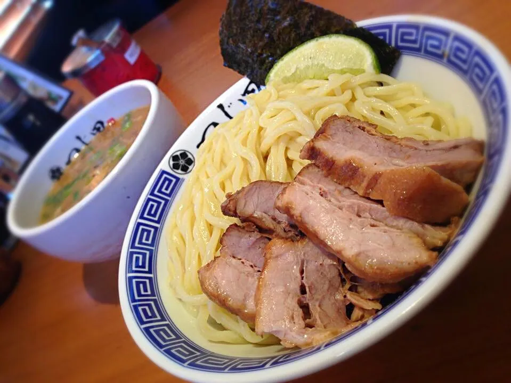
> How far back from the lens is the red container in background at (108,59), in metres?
Maybe 0.528 metres.
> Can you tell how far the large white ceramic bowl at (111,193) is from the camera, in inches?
I'd say 14.4 inches.
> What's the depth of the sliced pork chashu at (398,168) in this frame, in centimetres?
26.1 centimetres or so.
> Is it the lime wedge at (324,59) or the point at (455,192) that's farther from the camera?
My answer is the lime wedge at (324,59).
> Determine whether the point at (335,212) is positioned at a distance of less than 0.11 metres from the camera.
No
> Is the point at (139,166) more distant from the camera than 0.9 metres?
No
